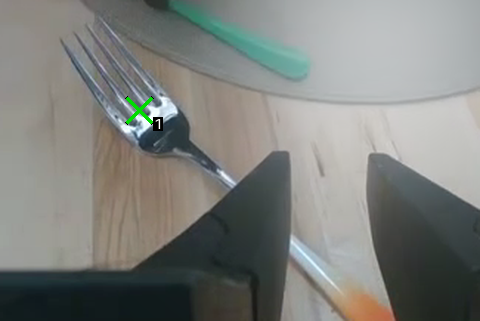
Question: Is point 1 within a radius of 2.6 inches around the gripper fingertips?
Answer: No.

